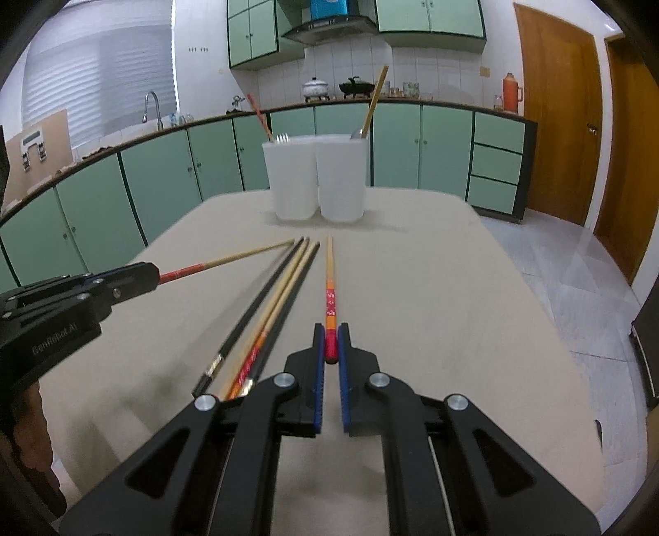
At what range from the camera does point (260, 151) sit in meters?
1.95

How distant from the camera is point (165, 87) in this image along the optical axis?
4.379 ft

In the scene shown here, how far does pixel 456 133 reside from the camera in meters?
1.36

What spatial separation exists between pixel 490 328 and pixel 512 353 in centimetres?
3.2

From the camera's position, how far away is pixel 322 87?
1.78m

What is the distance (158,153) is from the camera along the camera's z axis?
1137 millimetres

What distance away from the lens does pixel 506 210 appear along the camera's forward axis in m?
1.47

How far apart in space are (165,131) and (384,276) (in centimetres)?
160.8

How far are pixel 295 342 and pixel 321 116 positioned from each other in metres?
1.98

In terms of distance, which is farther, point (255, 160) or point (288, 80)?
point (288, 80)

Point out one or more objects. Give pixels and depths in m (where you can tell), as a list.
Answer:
- red-handled chopstick (230, 259)
- holders (315, 182): 0.359 m
- table (453, 309): 0.210 m

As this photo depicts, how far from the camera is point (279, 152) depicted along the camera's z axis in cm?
32.5

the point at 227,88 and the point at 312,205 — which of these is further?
the point at 227,88

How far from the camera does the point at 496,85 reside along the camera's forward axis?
52.22 inches

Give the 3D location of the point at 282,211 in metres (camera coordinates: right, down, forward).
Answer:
(-0.077, -0.094, 0.389)

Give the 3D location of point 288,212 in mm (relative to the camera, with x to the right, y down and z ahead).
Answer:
(-66, -91, 386)

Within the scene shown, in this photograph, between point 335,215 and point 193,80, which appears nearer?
point 335,215

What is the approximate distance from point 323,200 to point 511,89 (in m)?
1.88
